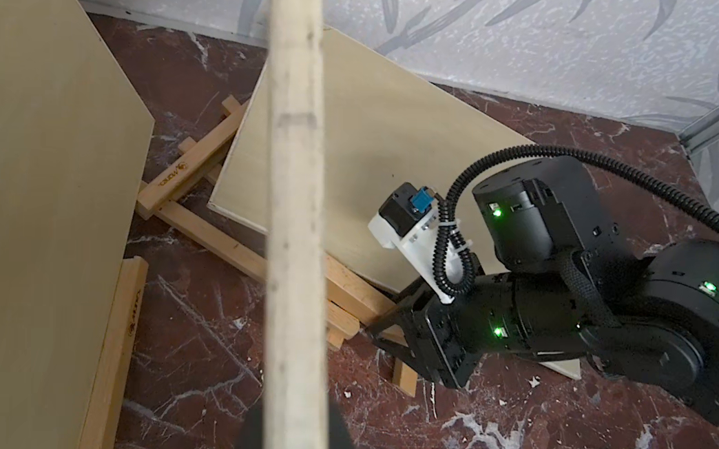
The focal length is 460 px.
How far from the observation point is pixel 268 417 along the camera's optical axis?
69 millimetres

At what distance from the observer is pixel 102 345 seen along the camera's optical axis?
0.36 metres

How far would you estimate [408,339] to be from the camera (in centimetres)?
42.2

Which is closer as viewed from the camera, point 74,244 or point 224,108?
point 74,244

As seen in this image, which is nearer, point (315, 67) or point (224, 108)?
point (315, 67)

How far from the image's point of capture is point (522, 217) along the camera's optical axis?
328 mm

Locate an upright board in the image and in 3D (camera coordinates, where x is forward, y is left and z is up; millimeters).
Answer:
(296, 113), at (69, 10, 16)

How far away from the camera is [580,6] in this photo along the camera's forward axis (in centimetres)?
65.9

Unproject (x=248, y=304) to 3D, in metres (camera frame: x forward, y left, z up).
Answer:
(0.472, 0.115, -0.074)

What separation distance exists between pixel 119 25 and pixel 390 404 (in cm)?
53.0

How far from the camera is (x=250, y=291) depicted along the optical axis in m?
0.48

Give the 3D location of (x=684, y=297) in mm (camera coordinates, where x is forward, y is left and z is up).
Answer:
(281, -169, -34)

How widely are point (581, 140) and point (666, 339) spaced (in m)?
0.56

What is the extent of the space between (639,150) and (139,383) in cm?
80.8

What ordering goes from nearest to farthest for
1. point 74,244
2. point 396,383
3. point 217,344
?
point 74,244, point 217,344, point 396,383

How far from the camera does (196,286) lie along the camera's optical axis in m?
0.46

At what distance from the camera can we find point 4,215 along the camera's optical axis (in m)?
0.25

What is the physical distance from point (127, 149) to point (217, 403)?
0.23 m
